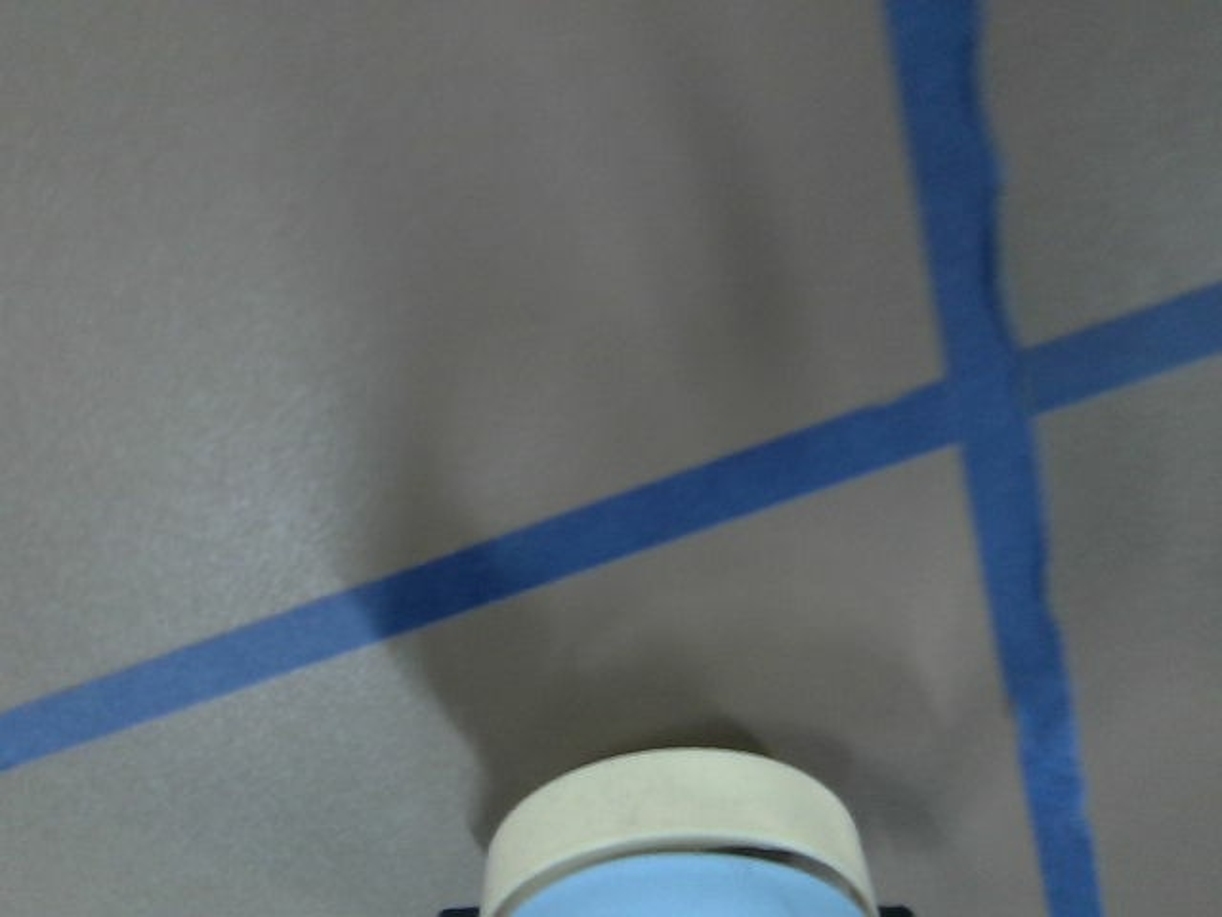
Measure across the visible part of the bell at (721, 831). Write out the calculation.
True size ≈ 5.7 cm
Edges: (495, 831), (858, 831)
Size in pixels = 858 − 495 = 363 px
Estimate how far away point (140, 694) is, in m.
0.15
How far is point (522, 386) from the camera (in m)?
0.13
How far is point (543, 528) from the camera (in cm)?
14.3
